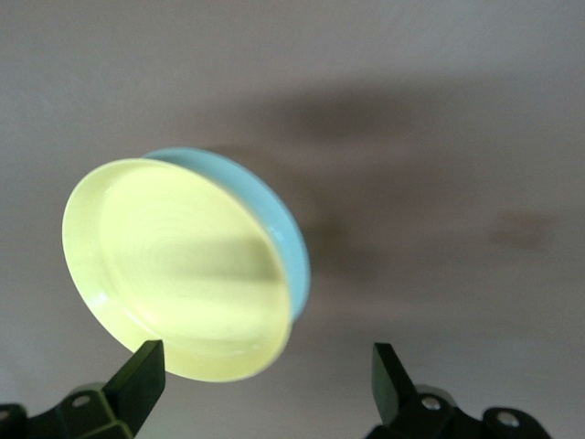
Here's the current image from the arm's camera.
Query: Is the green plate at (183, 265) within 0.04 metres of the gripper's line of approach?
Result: No
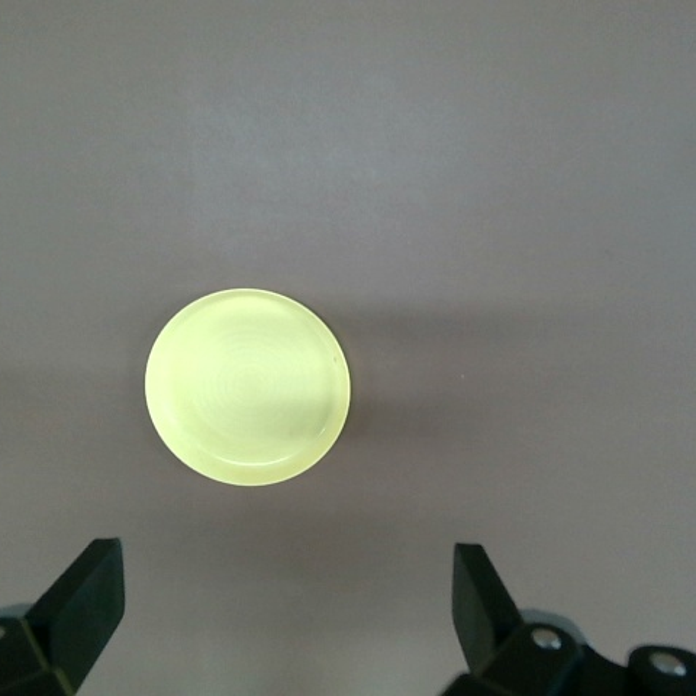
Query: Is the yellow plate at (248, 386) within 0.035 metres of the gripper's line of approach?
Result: No
